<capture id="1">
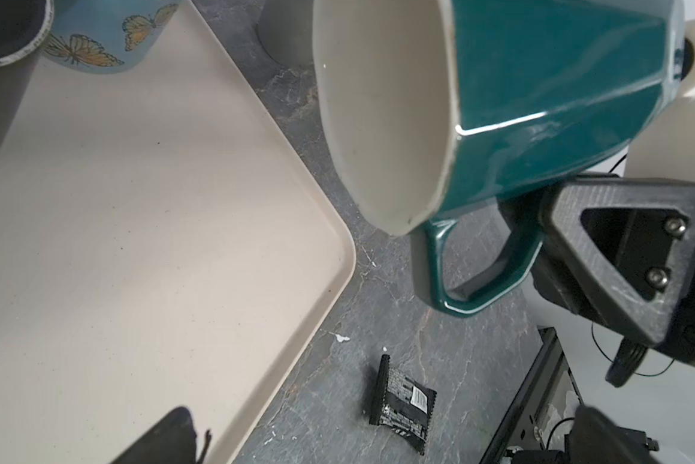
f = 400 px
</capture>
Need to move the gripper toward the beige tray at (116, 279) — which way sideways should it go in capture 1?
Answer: left
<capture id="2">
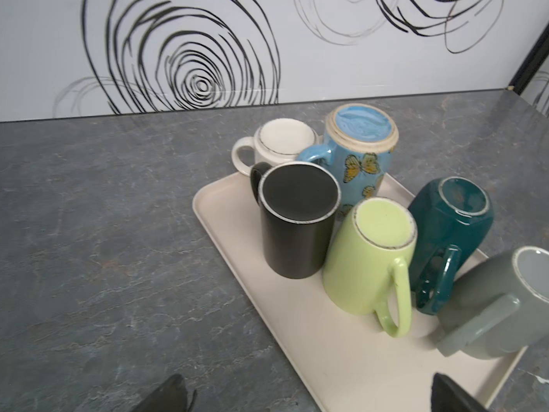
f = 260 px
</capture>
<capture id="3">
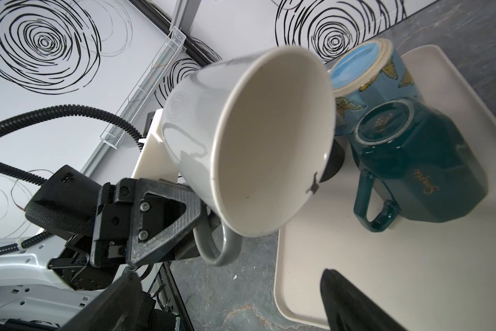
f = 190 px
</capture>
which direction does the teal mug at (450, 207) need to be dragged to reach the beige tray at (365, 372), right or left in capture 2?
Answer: left
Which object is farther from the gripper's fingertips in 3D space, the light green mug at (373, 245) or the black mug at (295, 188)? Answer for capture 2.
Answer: the black mug
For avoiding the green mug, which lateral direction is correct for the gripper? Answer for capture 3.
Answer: left
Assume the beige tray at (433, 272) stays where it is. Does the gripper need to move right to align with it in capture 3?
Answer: yep
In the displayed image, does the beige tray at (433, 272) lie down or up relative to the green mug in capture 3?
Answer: down
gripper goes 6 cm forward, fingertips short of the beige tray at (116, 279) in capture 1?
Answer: yep
